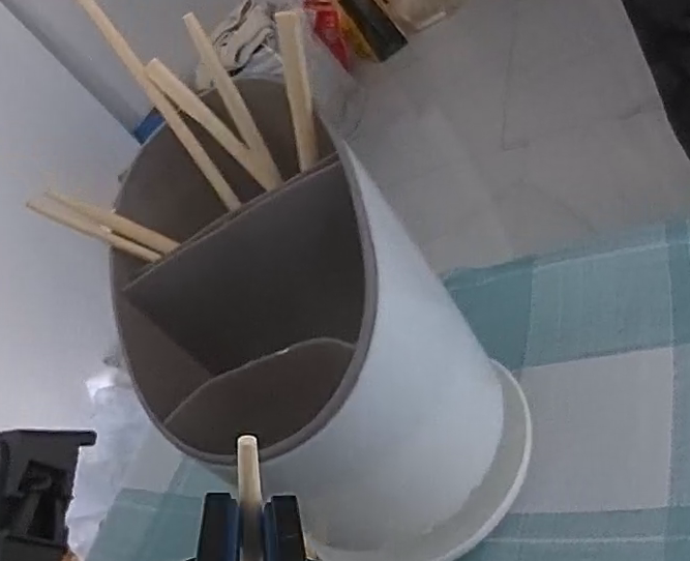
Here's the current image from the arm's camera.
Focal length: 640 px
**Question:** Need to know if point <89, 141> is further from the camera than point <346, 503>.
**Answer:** Yes.

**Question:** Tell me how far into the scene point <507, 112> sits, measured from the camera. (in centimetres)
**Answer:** About 130.3 centimetres.

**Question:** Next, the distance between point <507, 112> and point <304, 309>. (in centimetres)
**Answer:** About 119.0 centimetres.

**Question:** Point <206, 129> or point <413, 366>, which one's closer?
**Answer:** Point <413, 366>.

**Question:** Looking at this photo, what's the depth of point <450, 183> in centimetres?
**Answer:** About 123.6 centimetres.

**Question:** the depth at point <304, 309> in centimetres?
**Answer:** About 23.3 centimetres.

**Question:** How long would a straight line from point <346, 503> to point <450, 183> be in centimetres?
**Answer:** About 108.6 centimetres.

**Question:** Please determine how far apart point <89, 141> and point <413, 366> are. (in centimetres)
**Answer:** About 129.4 centimetres.

